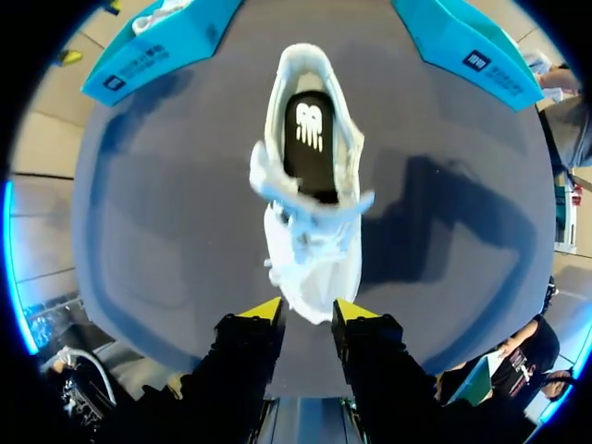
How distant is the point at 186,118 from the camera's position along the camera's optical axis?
0.778ft

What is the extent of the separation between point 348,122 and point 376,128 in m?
0.11

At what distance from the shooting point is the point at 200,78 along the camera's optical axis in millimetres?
232

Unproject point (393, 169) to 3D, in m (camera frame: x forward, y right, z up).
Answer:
(0.241, 0.116, 0.079)

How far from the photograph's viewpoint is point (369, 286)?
0.819 ft

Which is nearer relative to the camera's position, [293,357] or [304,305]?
[304,305]

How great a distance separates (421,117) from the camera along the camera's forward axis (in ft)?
0.77

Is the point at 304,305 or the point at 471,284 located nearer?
the point at 304,305

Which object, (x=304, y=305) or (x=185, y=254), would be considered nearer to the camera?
(x=304, y=305)

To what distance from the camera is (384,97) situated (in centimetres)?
23.3

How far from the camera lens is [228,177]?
243 millimetres

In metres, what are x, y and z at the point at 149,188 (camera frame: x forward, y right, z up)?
(0.245, -0.272, 0.067)

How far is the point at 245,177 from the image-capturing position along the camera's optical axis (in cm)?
24.3

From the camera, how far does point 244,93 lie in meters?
0.23

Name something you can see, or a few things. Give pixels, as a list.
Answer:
- lifted shoe tongue (314,212)

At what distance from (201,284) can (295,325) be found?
152 millimetres

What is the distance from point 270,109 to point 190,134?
17.2cm

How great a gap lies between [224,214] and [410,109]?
0.32 metres
